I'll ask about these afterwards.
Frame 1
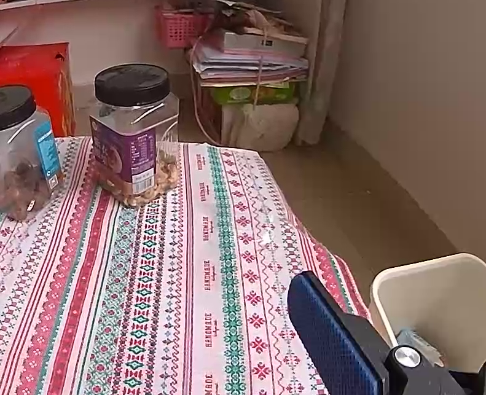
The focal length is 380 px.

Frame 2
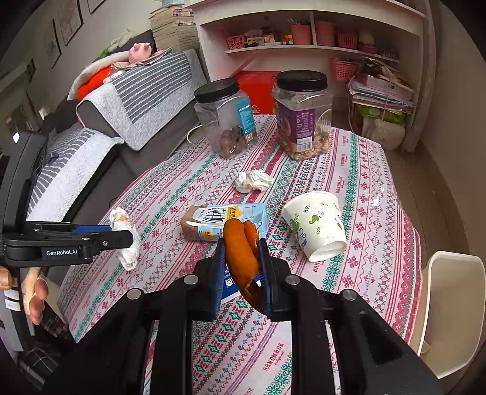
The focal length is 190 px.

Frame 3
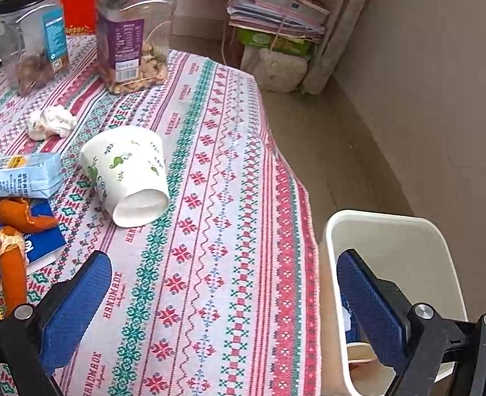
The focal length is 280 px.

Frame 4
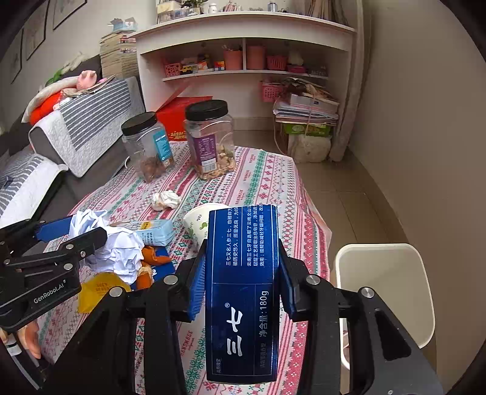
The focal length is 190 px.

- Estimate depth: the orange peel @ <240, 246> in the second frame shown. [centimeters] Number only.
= 10.8
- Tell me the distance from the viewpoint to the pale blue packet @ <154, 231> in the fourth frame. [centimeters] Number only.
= 27.1
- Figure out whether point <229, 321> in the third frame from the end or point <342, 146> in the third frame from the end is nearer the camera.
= point <229, 321> in the third frame from the end
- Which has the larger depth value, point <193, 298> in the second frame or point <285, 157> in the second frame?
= point <285, 157> in the second frame
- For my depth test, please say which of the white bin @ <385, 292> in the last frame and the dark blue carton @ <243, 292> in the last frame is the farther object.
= white bin
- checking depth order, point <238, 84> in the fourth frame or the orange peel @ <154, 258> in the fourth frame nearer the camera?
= orange peel @ <154, 258> in the fourth frame
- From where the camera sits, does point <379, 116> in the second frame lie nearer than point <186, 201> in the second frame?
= Nope.
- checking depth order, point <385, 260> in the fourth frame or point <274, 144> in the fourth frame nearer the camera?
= point <385, 260> in the fourth frame
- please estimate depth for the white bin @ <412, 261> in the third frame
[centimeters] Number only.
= 37.7
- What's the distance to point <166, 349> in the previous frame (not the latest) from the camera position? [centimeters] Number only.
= 18.6
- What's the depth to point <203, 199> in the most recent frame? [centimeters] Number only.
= 39.0
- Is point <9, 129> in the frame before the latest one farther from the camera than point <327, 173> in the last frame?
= Nope.
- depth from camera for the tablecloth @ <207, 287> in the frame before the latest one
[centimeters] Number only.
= 22.6
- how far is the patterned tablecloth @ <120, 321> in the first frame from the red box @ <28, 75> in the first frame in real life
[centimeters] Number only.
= 77.8
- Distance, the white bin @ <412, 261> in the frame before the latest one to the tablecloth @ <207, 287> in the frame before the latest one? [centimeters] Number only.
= 33.8
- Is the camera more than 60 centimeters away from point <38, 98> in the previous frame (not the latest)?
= Nope.
